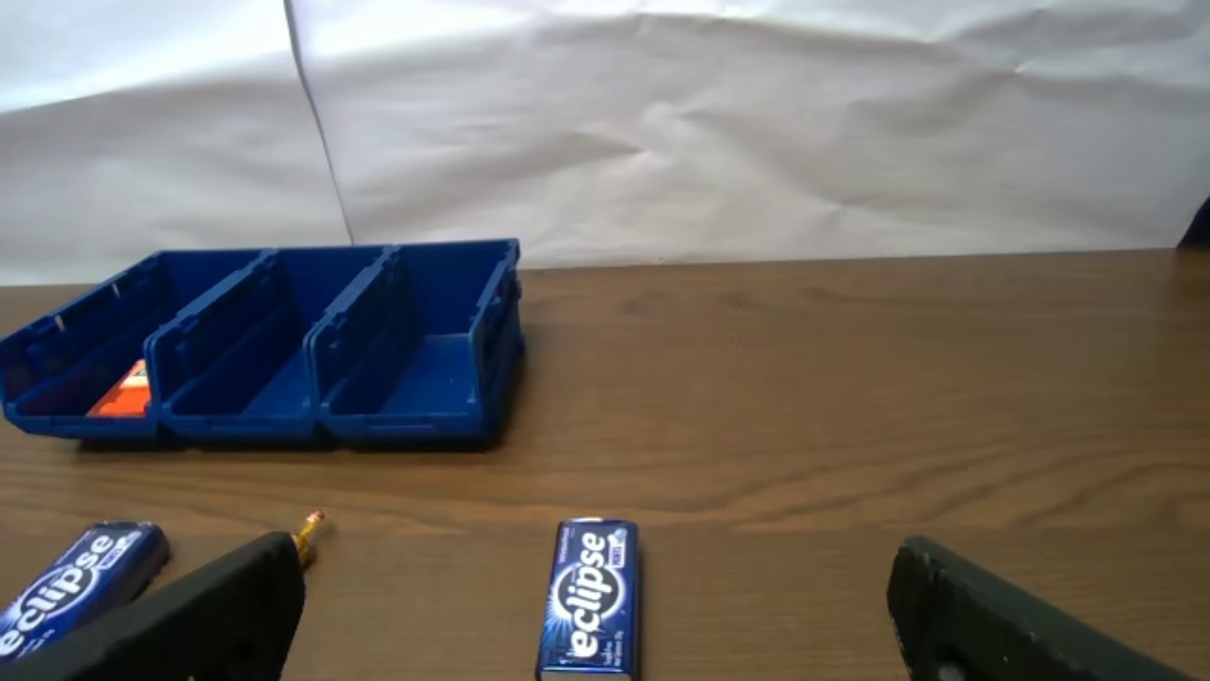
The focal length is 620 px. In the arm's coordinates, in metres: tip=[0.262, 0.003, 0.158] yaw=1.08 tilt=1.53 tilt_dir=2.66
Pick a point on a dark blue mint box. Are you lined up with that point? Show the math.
Dark blue mint box: at (590, 630)
Where the gripper would land, going straight down: below the image
Error right in the image ≈ -0.015 m
Error up in the image ≈ 0.084 m
Image right, in the arm's axes = (cos(yaw), sin(yaw)) = (cos(1.08), sin(1.08)) = (0.471, 0.882)
Image up, in the arm's axes = (-sin(yaw), cos(yaw)) = (-0.882, 0.471)
Move = error right × image right + error up × image up = -0.015 × (0.471, 0.882) + 0.084 × (-0.882, 0.471) = (-0.081, 0.026) m
Target = tip + move = (0.262, 0.003) + (-0.081, 0.026) = (0.181, 0.029) m
Length of the move = √((-0.081)² + 0.026²) = 0.085 m
Lined up (within 0.02 m)? 0.085 ≥ 0.02, so no
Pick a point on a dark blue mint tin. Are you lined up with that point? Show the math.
Dark blue mint tin: at (99, 576)
Where the gripper would land, going straight down: below the image
Error right in the image ≈ -0.245 m
Error up in the image ≈ 0.114 m
Image right, in the arm's axes = (cos(yaw), sin(yaw)) = (cos(1.08), sin(1.08)) = (0.471, 0.882)
Image up, in the arm's axes = (-sin(yaw), cos(yaw)) = (-0.882, 0.471)
Move = error right × image right + error up × image up = -0.245 × (0.471, 0.882) + 0.114 × (-0.882, 0.471) = (-0.216, -0.162) m
Target = tip + move = (0.262, 0.003) + (-0.216, -0.162) = (0.046, -0.159) m
Length of the move = √((-0.216)² + (-0.162)²) = 0.270 m
Lined up (within 0.02 m)? 0.270 ≥ 0.02, so no
